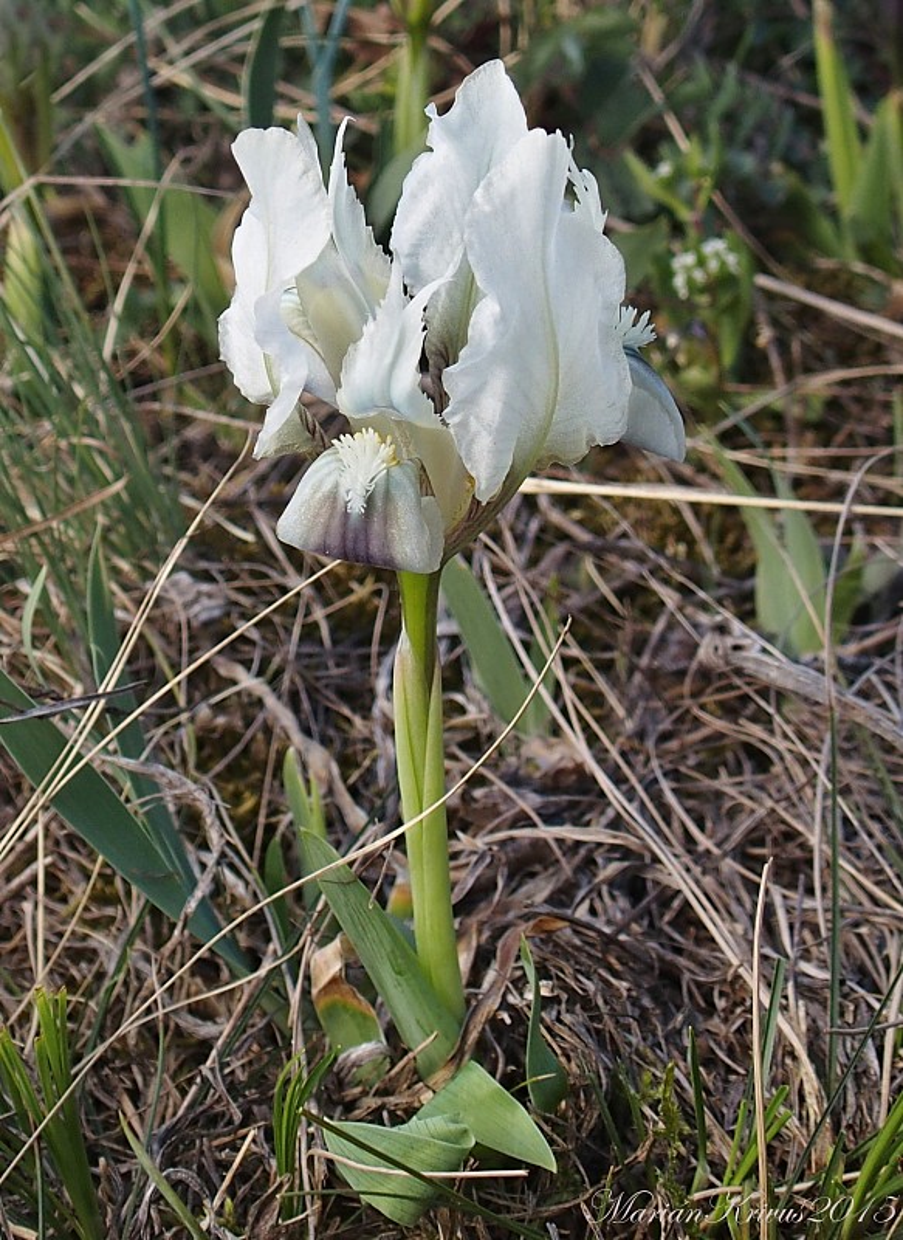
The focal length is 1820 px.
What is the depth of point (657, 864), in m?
0.288
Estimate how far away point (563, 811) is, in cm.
30.2
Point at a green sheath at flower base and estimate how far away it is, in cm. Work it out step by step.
Position in the image: (426, 788)
Endpoints: (411, 574), (457, 1017)
Span in the image = sqrt((457 - 411)^2 + (1017 - 574)^2) = 445 px
True span: about 5.7 cm
Distance from the camera = focal length * true span / span in the image = 1820 * 5.7 / 445 = 23.3 cm
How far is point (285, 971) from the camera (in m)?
0.268
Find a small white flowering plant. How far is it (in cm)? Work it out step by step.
Position in the image: (429, 394)
Endpoints: (383, 1208), (484, 68)
Span in the image = sqrt((484 - 383)^2 + (1208 - 68)^2) = 1144 px
True span: about 13.1 cm
Distance from the camera = focal length * true span / span in the image = 1820 * 13.1 / 1144 = 20.8 cm
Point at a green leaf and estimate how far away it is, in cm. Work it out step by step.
Position in the image: (384, 958)
Endpoints: (307, 831), (446, 1060)
Span in the image = sqrt((446 - 307)^2 + (1060 - 831)^2) = 268 px
True span: about 3.5 cm
Distance from the camera = focal length * true span / span in the image = 1820 * 3.5 / 268 = 23.8 cm
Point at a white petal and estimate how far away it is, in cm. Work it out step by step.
Position in the image: (510, 316)
Endpoints: (485, 499), (535, 130)
Span in the image = sqrt((535 - 485)^2 + (499 - 130)^2) = 372 px
True span: about 4.1 cm
Distance from the camera = focal length * true span / span in the image = 1820 * 4.1 / 372 = 20.1 cm
